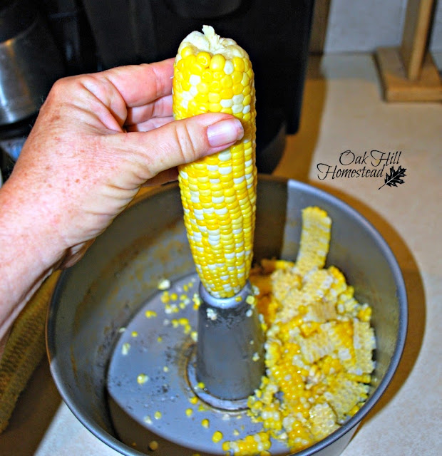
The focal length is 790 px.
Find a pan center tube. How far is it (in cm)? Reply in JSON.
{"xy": [227, 350], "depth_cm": 58.8}
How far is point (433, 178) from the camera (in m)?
0.765
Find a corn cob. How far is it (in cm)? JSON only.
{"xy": [220, 171], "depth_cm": 49.3}
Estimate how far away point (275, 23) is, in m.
0.648
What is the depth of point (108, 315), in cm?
66.7
